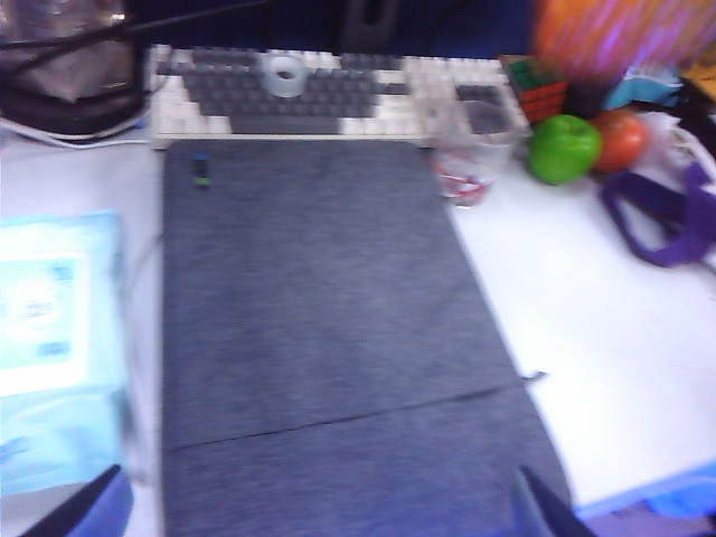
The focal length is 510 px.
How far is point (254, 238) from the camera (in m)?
0.453
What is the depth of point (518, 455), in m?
0.375
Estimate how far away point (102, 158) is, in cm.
50.9
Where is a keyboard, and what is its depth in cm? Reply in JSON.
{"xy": [209, 94], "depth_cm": 54.2}
